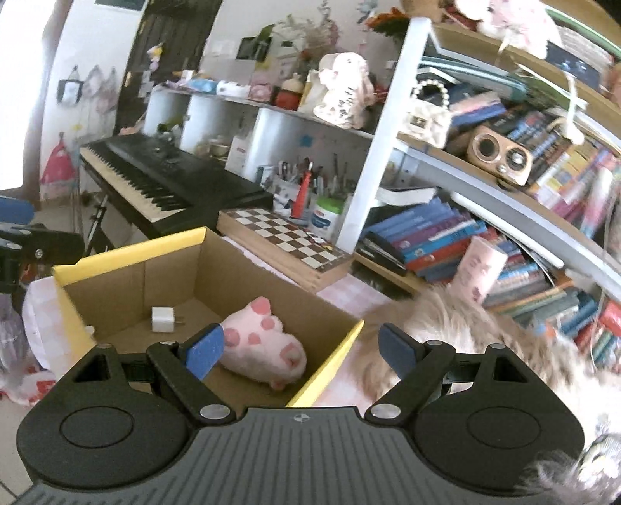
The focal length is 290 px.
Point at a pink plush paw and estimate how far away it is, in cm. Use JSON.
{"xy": [264, 342], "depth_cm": 29.5}
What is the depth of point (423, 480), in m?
0.035
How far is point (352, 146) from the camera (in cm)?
87.0
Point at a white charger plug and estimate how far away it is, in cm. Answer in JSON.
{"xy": [162, 319], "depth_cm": 32.0}
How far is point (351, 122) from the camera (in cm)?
61.1
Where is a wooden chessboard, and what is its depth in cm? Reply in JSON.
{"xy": [287, 241], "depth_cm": 58.4}
